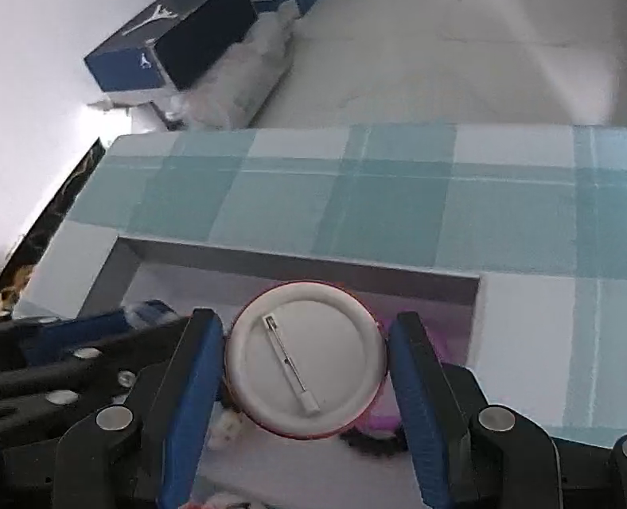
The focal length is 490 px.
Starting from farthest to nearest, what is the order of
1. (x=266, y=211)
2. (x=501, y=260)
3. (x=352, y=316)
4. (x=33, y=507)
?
1. (x=266, y=211)
2. (x=501, y=260)
3. (x=352, y=316)
4. (x=33, y=507)

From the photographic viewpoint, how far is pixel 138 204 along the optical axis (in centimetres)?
34.5

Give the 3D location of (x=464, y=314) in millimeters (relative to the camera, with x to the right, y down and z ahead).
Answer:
(61, 25, 194)

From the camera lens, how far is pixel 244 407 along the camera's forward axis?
12.1 cm

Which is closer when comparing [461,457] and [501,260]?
[461,457]

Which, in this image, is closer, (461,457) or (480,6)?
(461,457)

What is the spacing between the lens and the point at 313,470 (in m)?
0.208

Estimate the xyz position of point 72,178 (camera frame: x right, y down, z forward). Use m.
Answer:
(-0.575, -0.169, 1.059)

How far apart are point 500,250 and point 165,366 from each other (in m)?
0.193

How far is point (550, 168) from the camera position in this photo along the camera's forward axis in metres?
0.256

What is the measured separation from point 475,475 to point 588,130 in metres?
0.260

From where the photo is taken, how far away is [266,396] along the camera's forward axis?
121 mm

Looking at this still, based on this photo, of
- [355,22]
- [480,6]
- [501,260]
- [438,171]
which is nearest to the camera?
[501,260]

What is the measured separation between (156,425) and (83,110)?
116.0cm

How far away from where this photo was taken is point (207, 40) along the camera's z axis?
98.5 cm

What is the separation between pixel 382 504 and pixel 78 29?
1160 mm

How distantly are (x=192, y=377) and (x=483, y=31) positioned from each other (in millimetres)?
1169

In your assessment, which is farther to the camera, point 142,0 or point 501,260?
point 142,0

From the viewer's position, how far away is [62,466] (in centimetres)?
6.7

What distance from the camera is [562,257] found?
0.227m

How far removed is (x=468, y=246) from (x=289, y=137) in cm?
15.2

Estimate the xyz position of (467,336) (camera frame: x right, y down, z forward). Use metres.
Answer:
(0.065, 0.036, 0.200)

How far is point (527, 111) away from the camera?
85.6cm
